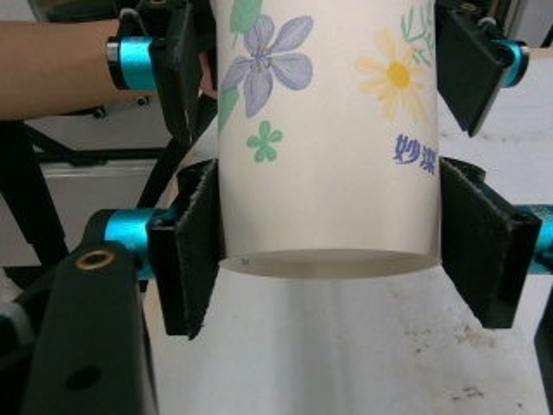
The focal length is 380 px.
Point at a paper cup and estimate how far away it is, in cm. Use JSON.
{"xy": [329, 159], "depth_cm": 7.0}
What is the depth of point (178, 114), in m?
0.114
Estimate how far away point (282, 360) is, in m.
0.199
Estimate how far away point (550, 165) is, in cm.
32.2
